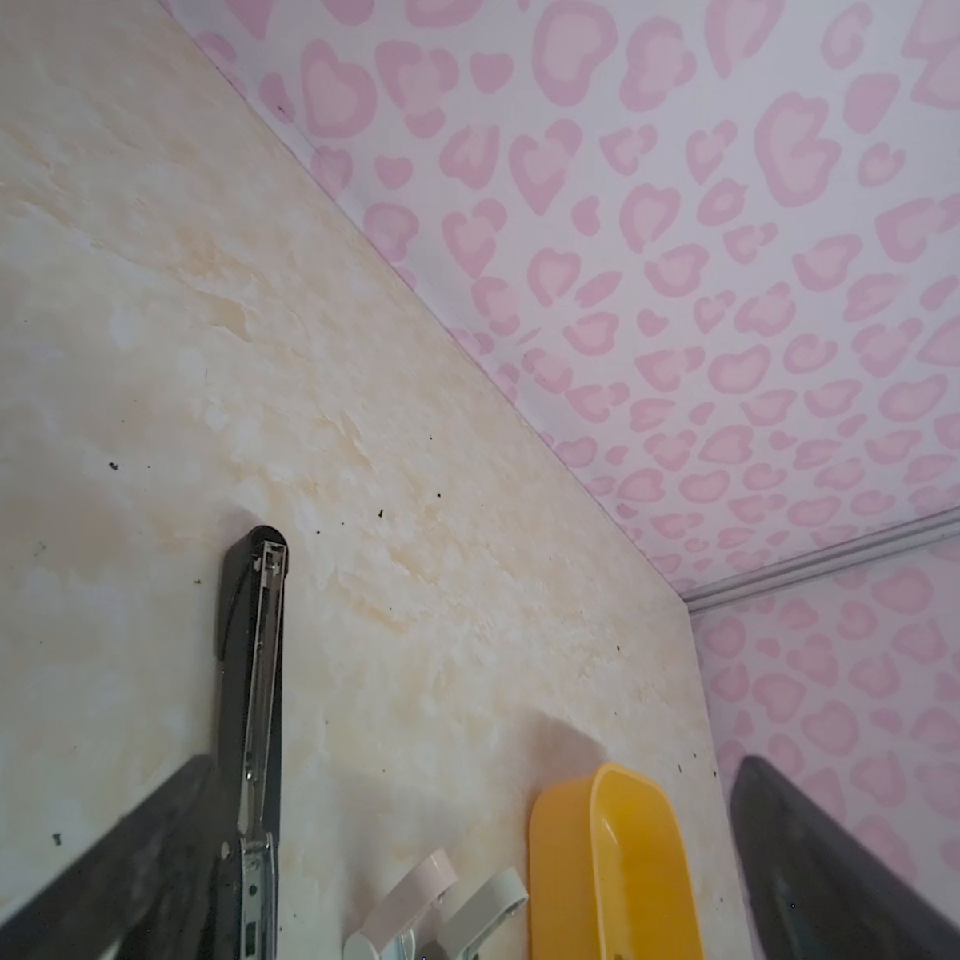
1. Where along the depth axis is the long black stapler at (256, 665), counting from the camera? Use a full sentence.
The camera is separated from the long black stapler at (256, 665) by 26.8 cm.
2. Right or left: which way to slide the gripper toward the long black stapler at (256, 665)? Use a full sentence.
In the photo, the long black stapler at (256, 665) is found to the left of the gripper.
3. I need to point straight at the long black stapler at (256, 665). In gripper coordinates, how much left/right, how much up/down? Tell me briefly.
The gripper should go 10.4 cm left and 11.0 cm down.
